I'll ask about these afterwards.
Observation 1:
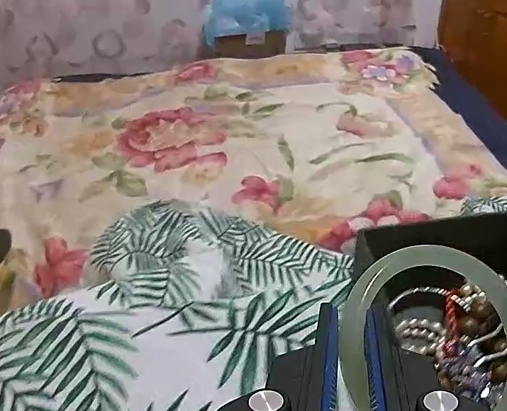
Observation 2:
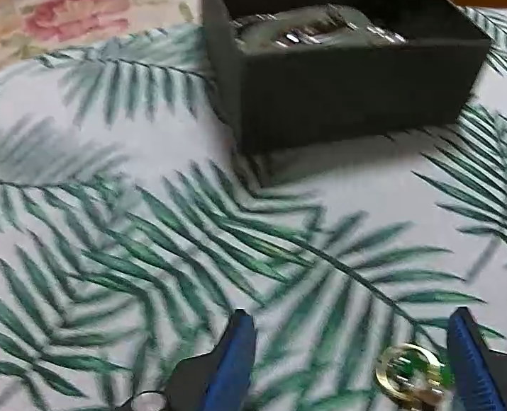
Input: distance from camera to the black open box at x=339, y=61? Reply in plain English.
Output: It's about 17.0 centimetres away.
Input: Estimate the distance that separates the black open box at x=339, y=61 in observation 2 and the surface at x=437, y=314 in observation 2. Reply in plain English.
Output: About 11.0 centimetres apart.
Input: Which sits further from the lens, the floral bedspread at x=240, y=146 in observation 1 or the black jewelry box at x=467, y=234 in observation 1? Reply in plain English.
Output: The farther one is the floral bedspread.
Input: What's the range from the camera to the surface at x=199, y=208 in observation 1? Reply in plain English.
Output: Approximately 65.1 centimetres.
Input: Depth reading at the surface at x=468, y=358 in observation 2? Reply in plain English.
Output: The depth is 9.1 centimetres.
